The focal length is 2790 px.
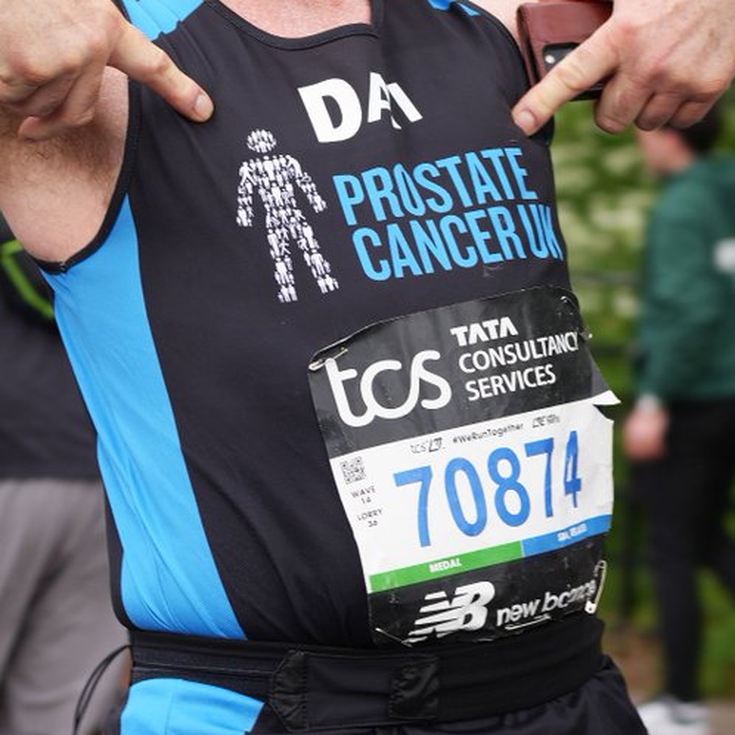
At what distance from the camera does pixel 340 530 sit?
2539 millimetres

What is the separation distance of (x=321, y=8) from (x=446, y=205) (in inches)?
10.0

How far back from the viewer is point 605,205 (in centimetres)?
1151

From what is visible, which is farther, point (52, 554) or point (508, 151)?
point (52, 554)

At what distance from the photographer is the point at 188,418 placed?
8.46 ft

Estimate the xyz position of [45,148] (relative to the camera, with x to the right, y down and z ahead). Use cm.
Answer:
(-30, -20, 258)

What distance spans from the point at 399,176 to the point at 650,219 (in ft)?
21.9

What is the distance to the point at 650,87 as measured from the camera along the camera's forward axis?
8.90 ft

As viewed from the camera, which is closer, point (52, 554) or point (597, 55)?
point (597, 55)

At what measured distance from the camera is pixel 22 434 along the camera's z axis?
16.7 ft

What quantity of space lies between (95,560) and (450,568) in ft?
8.77

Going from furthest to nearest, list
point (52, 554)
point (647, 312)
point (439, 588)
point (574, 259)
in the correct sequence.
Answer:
point (574, 259)
point (647, 312)
point (52, 554)
point (439, 588)

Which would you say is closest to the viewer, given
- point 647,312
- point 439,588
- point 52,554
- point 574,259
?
point 439,588

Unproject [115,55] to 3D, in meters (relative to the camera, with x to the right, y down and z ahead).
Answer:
(-0.23, -0.28, 2.49)

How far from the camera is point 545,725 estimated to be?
8.62 ft

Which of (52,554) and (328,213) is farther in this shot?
(52,554)

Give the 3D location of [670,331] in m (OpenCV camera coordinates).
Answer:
(0.98, -0.12, 9.09)

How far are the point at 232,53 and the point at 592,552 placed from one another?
23.3 inches

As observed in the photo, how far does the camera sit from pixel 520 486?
2.63 m

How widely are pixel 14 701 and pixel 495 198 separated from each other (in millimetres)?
2731

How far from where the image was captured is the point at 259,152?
102 inches

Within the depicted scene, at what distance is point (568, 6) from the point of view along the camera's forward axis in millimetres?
2778

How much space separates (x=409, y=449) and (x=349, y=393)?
0.25ft
